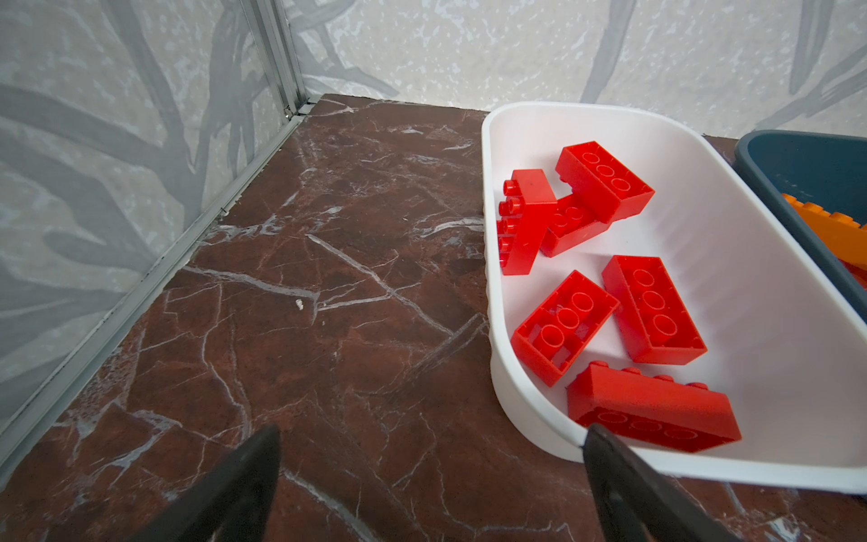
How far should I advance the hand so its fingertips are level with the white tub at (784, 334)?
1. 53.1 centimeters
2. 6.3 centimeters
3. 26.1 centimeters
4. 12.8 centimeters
2
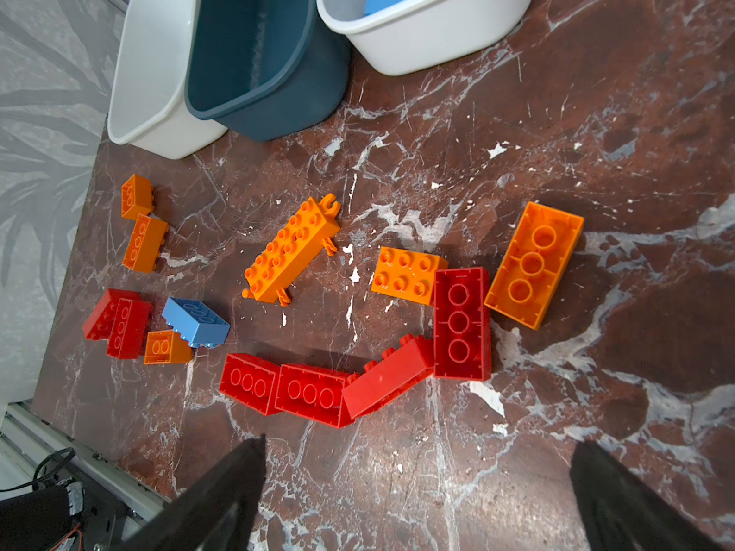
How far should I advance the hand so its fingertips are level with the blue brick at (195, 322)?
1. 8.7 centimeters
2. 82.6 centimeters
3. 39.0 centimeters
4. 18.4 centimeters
4
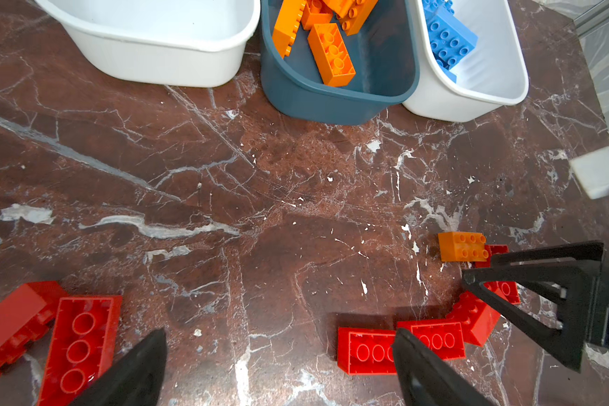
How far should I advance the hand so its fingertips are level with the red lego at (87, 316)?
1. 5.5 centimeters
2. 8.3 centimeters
1
